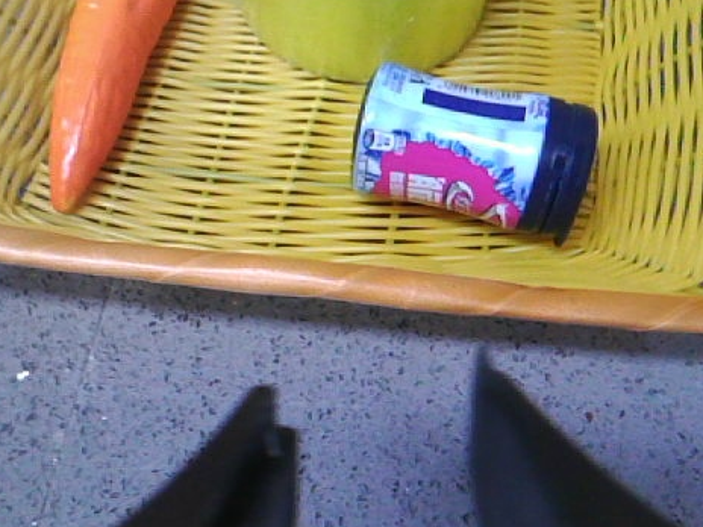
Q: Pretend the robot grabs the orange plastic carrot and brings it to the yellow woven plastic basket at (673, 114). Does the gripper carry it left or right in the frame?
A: right
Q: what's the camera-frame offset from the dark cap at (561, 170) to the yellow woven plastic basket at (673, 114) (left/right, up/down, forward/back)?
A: right 47mm, then up 22mm, then forward 27mm
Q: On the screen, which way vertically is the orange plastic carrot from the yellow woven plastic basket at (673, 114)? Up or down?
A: up
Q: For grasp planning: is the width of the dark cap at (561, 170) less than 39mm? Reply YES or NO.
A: YES
